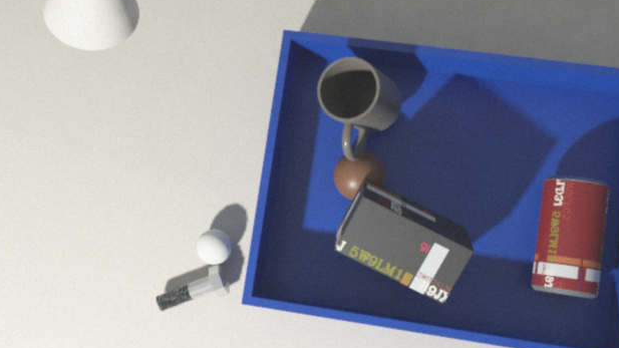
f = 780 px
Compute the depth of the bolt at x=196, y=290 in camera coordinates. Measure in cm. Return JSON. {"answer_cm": 88.1}
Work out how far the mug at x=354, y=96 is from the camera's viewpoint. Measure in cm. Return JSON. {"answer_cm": 88.7}
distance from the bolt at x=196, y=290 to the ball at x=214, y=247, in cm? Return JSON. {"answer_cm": 5.5}
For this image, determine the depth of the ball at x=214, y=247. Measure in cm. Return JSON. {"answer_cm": 87.0}
